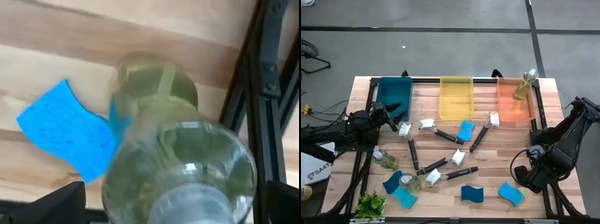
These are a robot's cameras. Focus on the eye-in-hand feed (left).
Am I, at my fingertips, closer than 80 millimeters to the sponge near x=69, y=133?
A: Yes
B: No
B: No

